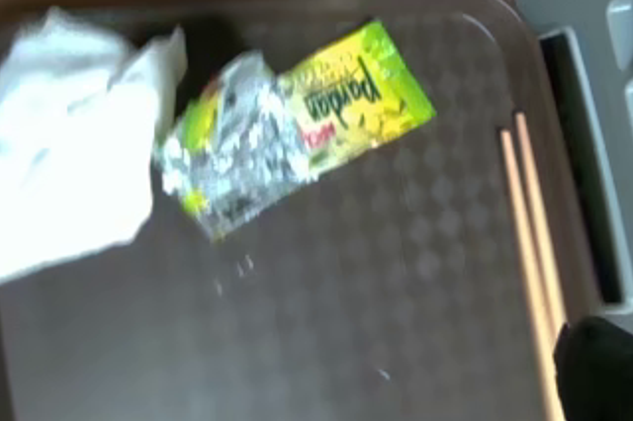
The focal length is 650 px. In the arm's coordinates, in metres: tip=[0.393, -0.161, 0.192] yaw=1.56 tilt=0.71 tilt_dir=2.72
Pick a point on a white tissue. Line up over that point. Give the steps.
White tissue: pixel (42, 196)
Going straight down, the gripper lands at: (125, 281)
Error right in the picture ~ -0.036 m
Error up in the picture ~ 0.035 m
Picture right, in the arm's axes = (cos(yaw), sin(yaw)) = (cos(1.56), sin(1.56)) = (0.011, 1.000)
Picture up, in the arm's axes = (-sin(yaw), cos(yaw)) = (-1.000, 0.011)
Move = error right * picture right + error up * picture up = -0.036 * (0.011, 1.000) + 0.035 * (-1.000, 0.011) = (-0.035, -0.036) m
New position = tip + move = (0.393, -0.161) + (-0.035, -0.036) = (0.358, -0.197) m
Distance to move = sqrt((-0.035)**2 + (-0.036)**2) = 0.050 m
Lined up before moving (within 0.02 m)? 0.050 >= 0.02, so no
